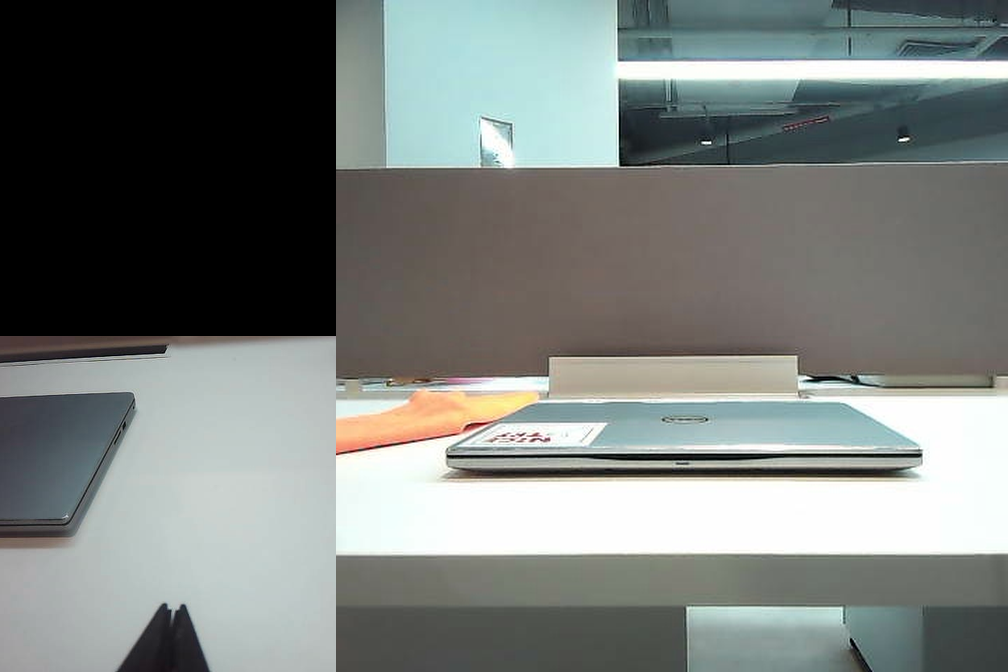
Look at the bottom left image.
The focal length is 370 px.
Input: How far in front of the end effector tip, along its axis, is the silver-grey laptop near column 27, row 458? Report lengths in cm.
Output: 24.8 cm.
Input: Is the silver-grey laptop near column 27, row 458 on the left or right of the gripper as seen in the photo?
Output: Left.
